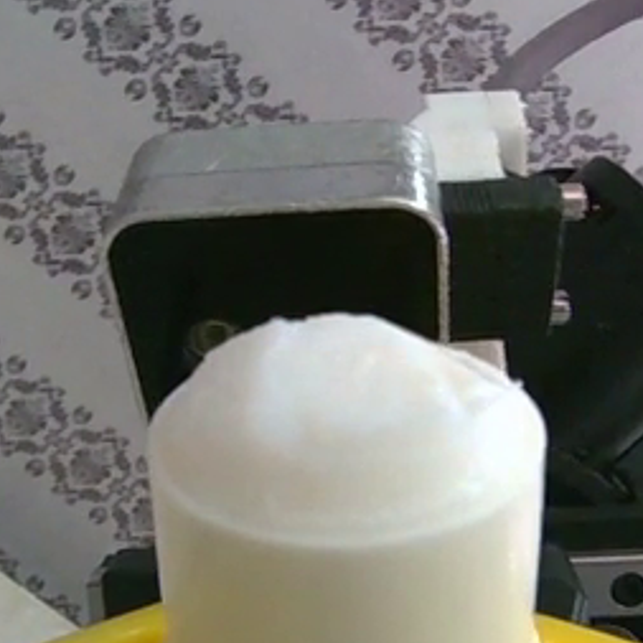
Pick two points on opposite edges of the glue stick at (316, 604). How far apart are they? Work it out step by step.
Real size ≈ 2.3 cm
Edge pixels: (166, 604), (532, 604)
Apparent size = 532 − 166 = 366 px
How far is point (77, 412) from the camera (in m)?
0.735
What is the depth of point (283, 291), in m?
0.130
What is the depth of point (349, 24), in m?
0.663
